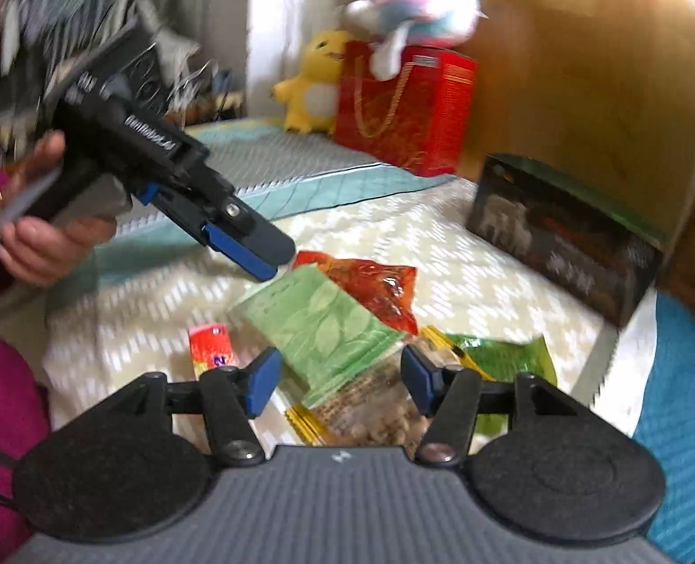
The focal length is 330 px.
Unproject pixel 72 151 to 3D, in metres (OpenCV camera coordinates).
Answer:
(-0.149, -0.070, 0.124)

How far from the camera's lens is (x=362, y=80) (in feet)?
1.572

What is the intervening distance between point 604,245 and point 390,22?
411 mm

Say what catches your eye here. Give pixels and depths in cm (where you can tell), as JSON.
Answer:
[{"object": "yellow plush toy", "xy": [311, 81], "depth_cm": 55.0}, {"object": "red gift bag", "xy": [402, 109], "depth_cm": 44.5}, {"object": "red-orange packet", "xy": [379, 288]}, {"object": "dark green packet", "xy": [504, 354]}, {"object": "cream patterned mat", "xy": [459, 274], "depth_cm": 26.3}, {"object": "dark box", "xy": [567, 238], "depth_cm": 24.5}]

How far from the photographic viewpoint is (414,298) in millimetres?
235

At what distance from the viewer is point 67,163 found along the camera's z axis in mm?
125

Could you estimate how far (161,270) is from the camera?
0.744 feet

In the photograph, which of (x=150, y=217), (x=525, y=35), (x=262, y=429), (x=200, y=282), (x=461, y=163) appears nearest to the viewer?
(x=262, y=429)

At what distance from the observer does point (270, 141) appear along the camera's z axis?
1.762 feet

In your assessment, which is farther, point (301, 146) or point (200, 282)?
point (301, 146)

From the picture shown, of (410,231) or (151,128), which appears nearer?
(151,128)

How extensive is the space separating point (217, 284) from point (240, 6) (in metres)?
0.929

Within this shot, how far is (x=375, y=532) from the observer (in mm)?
39

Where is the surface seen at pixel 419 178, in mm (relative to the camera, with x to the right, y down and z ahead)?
(100, -145, 444)

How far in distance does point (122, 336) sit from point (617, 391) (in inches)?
13.06

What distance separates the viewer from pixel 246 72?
780 mm

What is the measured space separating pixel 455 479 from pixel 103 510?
0.061m

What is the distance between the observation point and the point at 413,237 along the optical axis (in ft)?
0.993
